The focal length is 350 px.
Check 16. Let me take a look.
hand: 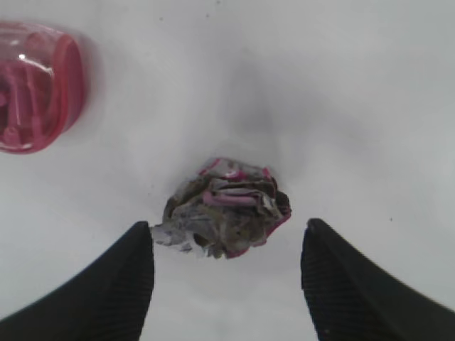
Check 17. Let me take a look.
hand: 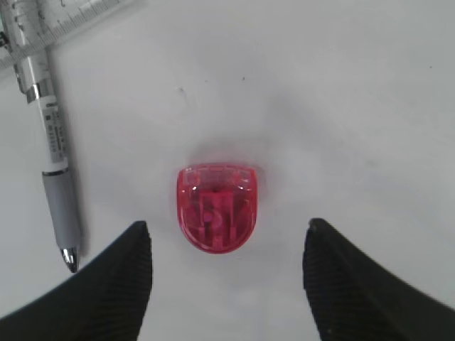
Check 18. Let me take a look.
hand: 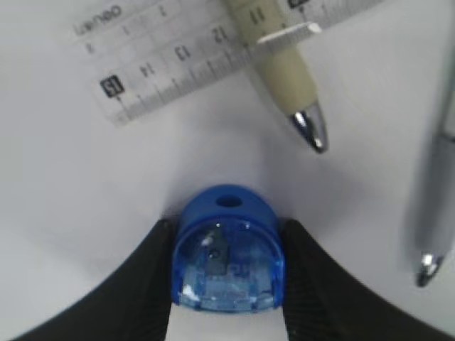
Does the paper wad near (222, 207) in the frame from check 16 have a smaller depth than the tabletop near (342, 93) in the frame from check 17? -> Yes
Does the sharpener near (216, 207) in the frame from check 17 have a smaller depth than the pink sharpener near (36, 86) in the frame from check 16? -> No
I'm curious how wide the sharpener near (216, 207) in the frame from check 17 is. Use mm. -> 36 millimeters
